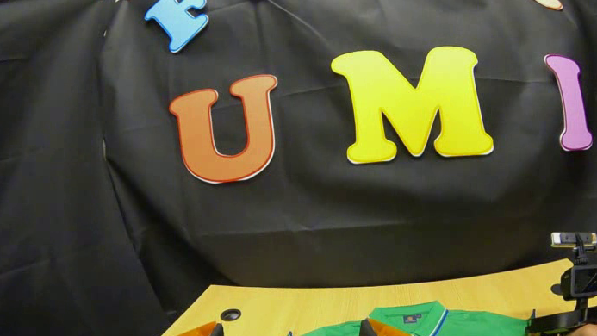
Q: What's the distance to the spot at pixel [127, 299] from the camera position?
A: 0.648 m from the camera.
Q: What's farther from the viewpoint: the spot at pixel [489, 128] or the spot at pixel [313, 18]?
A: That's the spot at pixel [313, 18].
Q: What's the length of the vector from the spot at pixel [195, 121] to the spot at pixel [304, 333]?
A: About 0.649 m.
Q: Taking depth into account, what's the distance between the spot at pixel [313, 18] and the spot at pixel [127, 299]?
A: approx 1.062 m
